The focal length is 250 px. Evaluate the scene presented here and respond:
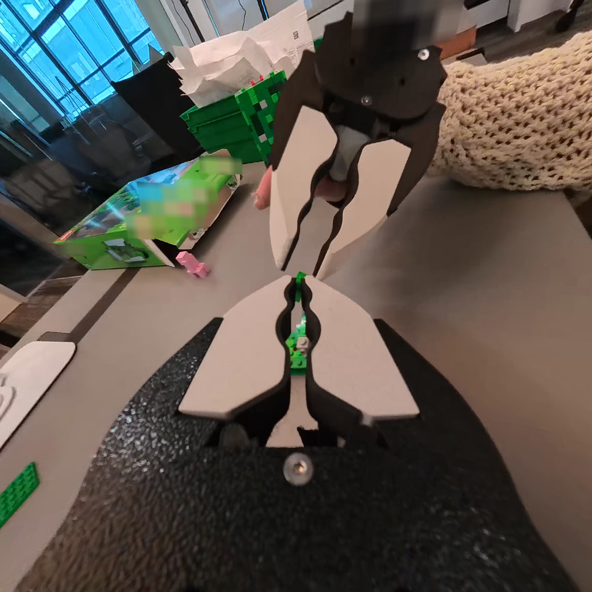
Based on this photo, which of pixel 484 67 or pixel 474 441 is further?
pixel 484 67

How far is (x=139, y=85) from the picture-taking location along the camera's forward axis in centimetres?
105.6

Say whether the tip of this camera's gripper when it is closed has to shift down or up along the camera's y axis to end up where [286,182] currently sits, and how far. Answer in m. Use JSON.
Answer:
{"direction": "up", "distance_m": 0.056}

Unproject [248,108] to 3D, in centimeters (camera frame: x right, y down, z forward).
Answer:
(-6.0, -23.5, 31.1)

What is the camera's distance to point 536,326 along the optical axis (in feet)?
0.534

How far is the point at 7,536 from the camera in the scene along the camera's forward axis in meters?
0.209

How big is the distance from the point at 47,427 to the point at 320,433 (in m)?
0.314

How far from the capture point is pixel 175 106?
1161 mm

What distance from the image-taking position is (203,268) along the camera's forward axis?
34.7 cm

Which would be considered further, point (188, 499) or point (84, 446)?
point (84, 446)

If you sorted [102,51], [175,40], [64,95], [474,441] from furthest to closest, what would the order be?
[64,95], [102,51], [175,40], [474,441]

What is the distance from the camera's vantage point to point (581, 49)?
0.600 ft

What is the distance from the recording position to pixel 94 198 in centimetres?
310.1

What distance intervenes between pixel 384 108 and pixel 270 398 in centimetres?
16.1

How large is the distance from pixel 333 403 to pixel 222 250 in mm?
349

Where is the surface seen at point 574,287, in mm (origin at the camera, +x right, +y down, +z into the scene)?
(189, -6, 169)

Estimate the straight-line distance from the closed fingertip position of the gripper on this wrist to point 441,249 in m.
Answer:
0.162

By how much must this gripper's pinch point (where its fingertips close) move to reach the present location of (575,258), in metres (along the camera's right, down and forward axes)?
(0.202, -0.018, 0.036)

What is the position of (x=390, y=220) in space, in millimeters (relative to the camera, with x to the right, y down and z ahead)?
(107, -85, 280)

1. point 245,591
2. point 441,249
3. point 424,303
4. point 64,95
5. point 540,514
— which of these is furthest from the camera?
point 64,95

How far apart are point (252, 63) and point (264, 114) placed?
0.161 m

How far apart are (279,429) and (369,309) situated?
0.397 ft

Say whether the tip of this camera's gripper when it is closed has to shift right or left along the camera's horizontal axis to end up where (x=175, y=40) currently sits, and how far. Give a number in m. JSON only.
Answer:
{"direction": "left", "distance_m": 1.551}

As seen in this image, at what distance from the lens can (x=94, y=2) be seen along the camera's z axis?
3144 mm

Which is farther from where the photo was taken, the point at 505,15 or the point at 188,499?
the point at 505,15

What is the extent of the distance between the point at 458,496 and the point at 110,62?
18.355 ft

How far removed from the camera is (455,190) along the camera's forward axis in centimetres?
27.1
